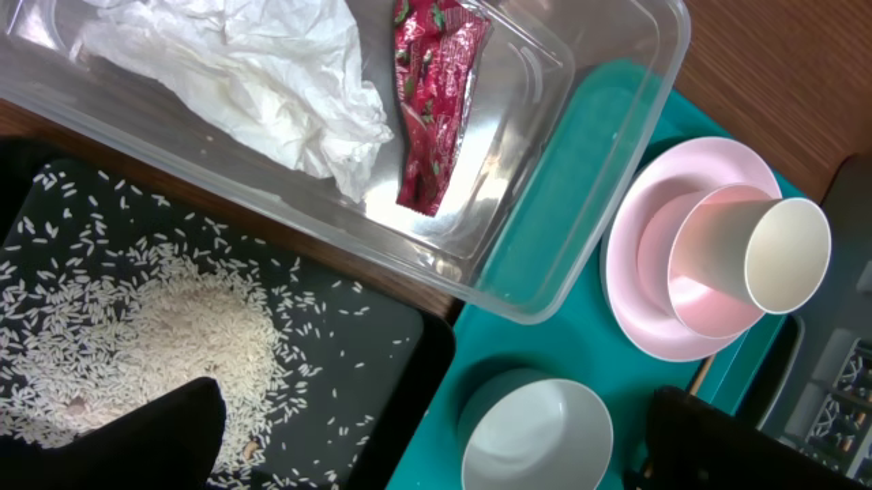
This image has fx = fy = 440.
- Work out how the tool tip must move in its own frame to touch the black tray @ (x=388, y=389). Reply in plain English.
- In the end effector's own frame, reaching the black tray @ (x=388, y=389) takes a move of 36 millimetres left, 165 millimetres down and 174 millimetres forward.
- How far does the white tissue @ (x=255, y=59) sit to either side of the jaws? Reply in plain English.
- Close to 97 millimetres left.
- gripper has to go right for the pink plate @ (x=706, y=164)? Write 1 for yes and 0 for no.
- 1
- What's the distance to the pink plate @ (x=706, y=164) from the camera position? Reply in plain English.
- Close to 360 millimetres.
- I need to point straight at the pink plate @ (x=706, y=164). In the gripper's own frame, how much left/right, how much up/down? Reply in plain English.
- It's 219 millimetres right and 25 millimetres down in the gripper's frame.
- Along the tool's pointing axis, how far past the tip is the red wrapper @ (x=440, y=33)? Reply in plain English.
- That'd be 213 millimetres.
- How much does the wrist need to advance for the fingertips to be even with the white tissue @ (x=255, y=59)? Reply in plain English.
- I'd say 182 millimetres.
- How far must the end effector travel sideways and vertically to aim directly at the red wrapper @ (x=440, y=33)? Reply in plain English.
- Just 1 millimetre right and 71 millimetres up.
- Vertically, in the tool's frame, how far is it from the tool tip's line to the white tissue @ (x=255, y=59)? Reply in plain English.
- Go 59 millimetres up.
